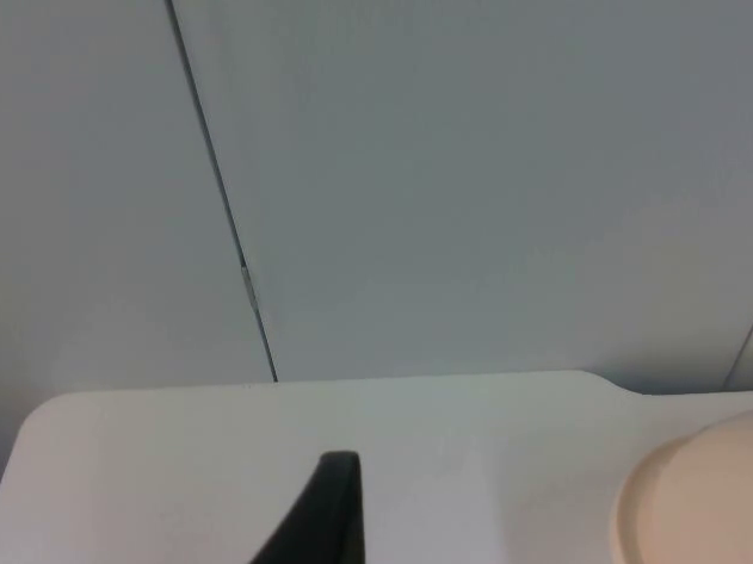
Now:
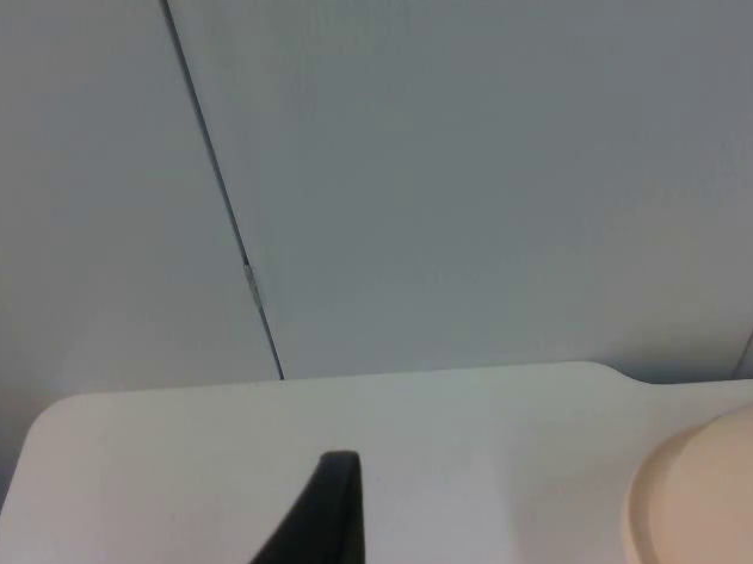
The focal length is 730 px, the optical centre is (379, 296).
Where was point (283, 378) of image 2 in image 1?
[277, 380]
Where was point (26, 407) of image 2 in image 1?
[20, 403]
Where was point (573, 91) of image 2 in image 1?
[571, 102]
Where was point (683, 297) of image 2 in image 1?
[675, 308]
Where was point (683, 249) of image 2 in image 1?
[676, 261]
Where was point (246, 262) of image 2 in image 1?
[243, 264]
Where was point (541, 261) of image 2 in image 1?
[535, 269]
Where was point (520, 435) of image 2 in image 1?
[512, 442]
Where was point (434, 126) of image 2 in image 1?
[433, 134]
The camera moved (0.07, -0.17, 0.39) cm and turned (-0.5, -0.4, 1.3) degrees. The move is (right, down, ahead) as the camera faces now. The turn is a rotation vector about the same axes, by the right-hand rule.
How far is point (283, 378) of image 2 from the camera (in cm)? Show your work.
Match in image 1: (277, 380)
Lens distortion: small
With the camera's turn undone = (277, 380) rotated by (0.5, 0.4, -1.3) degrees = (284, 376)
Disparity in y = 376 - 378 = -2 px, too small to triangulate
Depth ~ 63.6 cm
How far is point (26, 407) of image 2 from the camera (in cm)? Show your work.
Match in image 1: (20, 403)
Lens distortion: small
With the camera's turn undone = (20, 403) rotated by (0.5, 0.4, -1.3) degrees = (29, 404)
Disparity in x = 29 - 26 = 3 px, too small to triangulate
Depth ~ 66.1 cm
